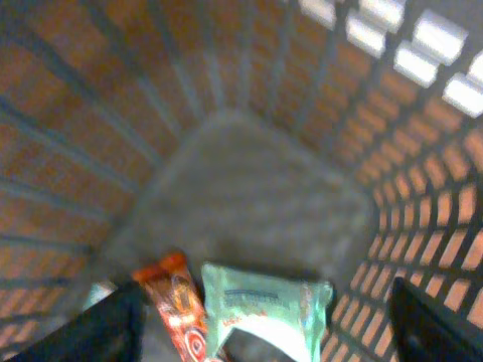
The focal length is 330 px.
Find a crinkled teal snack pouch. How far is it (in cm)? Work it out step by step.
Pixel: (269, 306)
Opposite edges: (207, 309), (324, 328)
Size in the image = sqrt((324 - 207)^2 + (328 - 309)^2) = 119 px
Actual size ≈ 11.6 cm
Depth = focal length * actual size / size in the image = 330 * 11.6 / 119 = 32.2 cm
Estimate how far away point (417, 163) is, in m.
0.271
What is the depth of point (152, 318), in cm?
33.2
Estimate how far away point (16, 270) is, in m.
0.246
